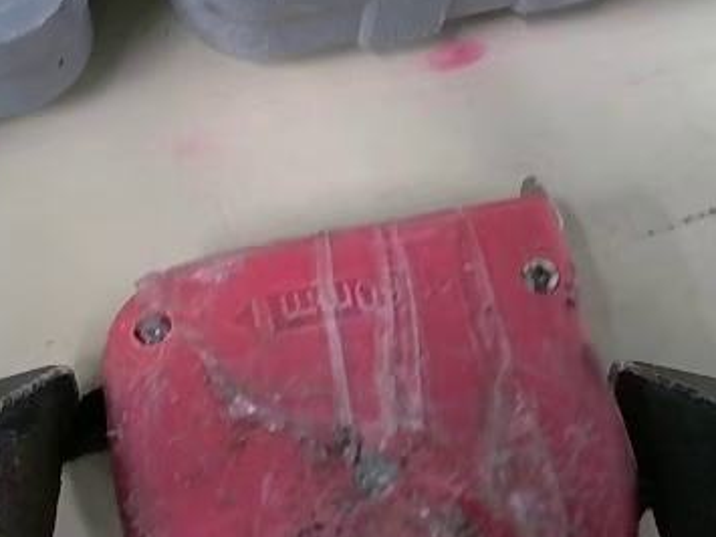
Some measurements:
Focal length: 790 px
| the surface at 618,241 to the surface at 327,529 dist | 6.0 cm |
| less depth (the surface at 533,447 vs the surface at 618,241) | the surface at 533,447 |
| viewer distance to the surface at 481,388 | 8.7 cm |
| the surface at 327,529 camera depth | 8.0 cm |
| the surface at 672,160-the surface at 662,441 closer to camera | the surface at 662,441 |
